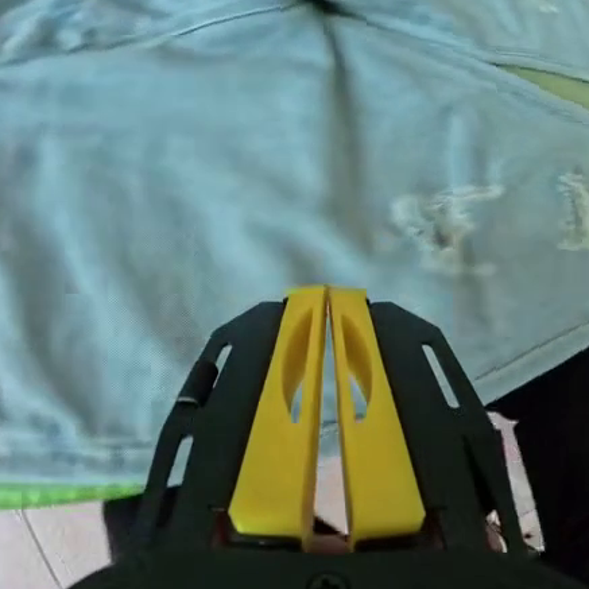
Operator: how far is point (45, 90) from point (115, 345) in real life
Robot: 0.178 meters
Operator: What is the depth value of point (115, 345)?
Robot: 0.207 meters
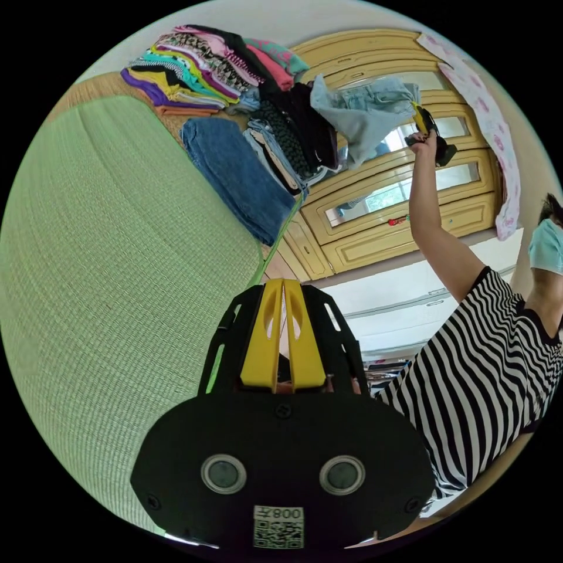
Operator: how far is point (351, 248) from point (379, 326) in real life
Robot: 1.779 meters
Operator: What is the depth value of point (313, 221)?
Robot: 1.927 meters
